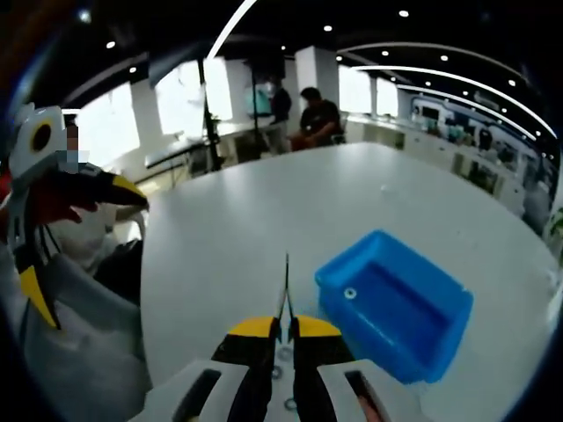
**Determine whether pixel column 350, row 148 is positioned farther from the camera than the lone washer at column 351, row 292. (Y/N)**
Y.

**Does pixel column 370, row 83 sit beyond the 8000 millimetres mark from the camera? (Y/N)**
N.

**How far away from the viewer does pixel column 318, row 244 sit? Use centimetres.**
It's roughly 29.3 centimetres from the lens.

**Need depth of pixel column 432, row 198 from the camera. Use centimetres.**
Estimated at 40.2 centimetres.

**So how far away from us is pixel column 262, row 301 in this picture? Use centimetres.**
I'd estimate 21.5 centimetres.

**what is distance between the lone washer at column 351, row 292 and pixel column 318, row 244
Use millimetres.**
About 100 millimetres apart.

